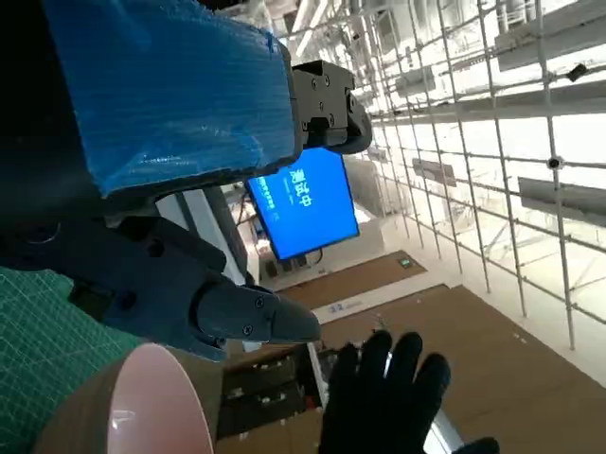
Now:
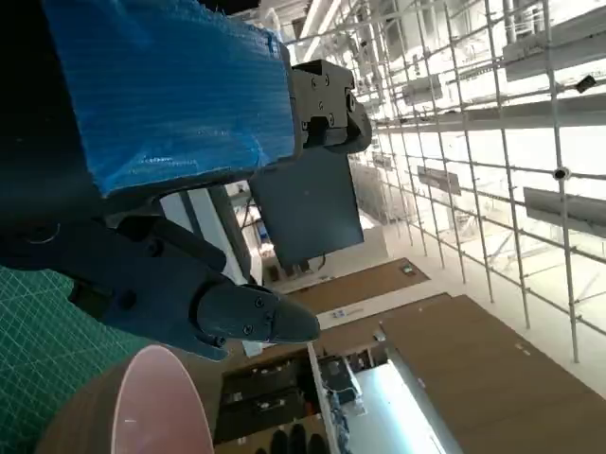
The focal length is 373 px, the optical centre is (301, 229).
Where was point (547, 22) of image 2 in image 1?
[539, 10]
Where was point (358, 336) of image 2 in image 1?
[357, 329]
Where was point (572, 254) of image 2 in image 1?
[567, 243]
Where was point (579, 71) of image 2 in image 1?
[572, 59]
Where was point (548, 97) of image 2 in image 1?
[541, 87]
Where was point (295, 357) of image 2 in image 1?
[294, 351]
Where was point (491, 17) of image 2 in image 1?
[483, 7]
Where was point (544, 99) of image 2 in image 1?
[537, 89]
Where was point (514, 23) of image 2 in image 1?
[506, 12]
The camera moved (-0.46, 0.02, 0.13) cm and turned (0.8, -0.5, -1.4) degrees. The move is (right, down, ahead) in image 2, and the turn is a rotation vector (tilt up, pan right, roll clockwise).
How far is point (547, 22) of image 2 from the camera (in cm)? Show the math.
In image 1: (539, 10)
Lens distortion: small
Without the rotation = (539, 10) rotated by (-0.8, 0.5, 1.4) degrees = (547, 22)
Disparity in x = 547 − 547 = 0 px, too small to triangulate
Depth ≈ 249.9 cm
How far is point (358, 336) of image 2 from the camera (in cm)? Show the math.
In image 1: (357, 329)
Lens distortion: small
Without the rotation = (357, 329) rotated by (-0.8, 0.5, 1.4) degrees = (358, 336)
Disparity in x = 358 − 358 = 0 px, too small to triangulate
Depth ≈ 339.9 cm
